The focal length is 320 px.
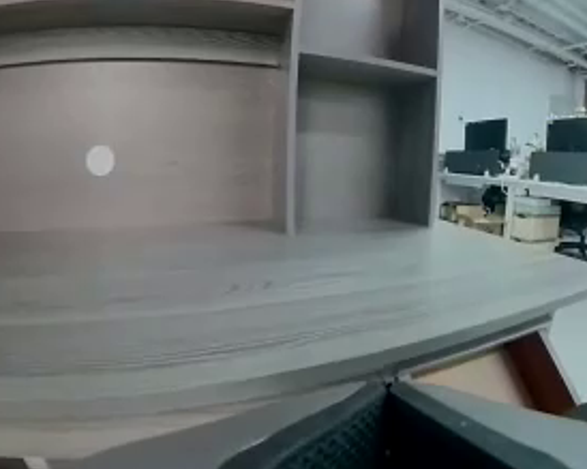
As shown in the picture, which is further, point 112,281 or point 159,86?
point 159,86

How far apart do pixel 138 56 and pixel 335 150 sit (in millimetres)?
391

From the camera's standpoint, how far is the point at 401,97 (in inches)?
23.70

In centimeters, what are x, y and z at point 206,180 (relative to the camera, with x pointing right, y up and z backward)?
(-15.6, 9.4, -58.8)

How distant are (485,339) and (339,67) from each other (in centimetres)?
47.0

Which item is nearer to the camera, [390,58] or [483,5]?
[390,58]

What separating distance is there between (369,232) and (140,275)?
32.7 cm

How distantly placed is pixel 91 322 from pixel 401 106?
2.022 feet

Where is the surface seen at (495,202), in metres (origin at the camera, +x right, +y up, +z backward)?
(2.291, 0.371, -3.193)

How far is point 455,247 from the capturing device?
400mm

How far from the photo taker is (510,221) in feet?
8.526

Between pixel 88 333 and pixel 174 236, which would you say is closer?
pixel 88 333

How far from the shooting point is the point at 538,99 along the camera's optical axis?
11.664ft

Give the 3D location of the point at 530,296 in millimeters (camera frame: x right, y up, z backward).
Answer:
(201, -57, -228)

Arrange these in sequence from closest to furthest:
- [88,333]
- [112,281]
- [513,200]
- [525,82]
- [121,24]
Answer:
[88,333]
[112,281]
[121,24]
[513,200]
[525,82]

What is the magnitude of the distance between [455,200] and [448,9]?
2.372 metres

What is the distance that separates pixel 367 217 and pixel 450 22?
3.982 m

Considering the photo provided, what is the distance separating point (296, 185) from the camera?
0.621 metres

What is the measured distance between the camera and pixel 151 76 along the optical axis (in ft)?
1.724

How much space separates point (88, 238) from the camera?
489 millimetres

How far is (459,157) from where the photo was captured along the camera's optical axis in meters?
3.220

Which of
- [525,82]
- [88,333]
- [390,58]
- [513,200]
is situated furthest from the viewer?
[525,82]

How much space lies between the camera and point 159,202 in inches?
22.84
